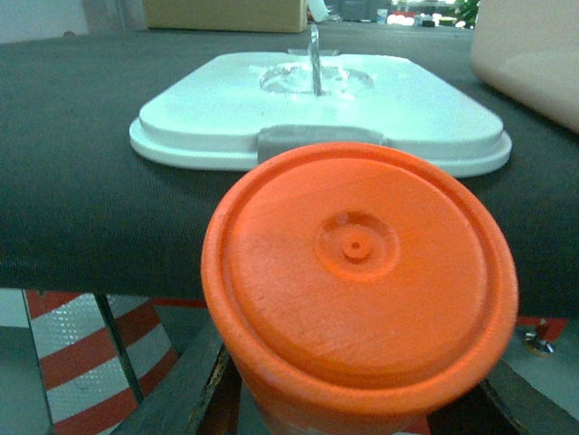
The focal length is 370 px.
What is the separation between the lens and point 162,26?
1.062m

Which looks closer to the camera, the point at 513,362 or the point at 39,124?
the point at 39,124

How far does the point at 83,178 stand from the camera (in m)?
0.183

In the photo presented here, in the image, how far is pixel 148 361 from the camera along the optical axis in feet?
2.217

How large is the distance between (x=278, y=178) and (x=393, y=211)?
0.070ft

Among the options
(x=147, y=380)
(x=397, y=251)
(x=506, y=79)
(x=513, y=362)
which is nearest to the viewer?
(x=397, y=251)

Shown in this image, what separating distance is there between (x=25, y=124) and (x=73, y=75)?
19.4 cm

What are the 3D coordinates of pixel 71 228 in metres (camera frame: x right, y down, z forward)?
(-0.110, 0.002, 0.178)

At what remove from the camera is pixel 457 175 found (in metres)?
0.187

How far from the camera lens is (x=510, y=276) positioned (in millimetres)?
60

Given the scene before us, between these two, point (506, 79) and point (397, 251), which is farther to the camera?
point (506, 79)

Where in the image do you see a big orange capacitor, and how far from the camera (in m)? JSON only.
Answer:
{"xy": [362, 281], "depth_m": 0.060}

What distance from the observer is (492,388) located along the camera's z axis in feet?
0.213

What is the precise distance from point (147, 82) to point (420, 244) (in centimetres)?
38.9

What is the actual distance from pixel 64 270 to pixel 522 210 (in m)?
0.224

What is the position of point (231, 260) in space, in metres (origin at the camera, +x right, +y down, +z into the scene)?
(-0.011, 0.006, 0.060)

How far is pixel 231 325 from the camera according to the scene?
0.057 meters

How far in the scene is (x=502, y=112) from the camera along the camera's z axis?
0.950ft
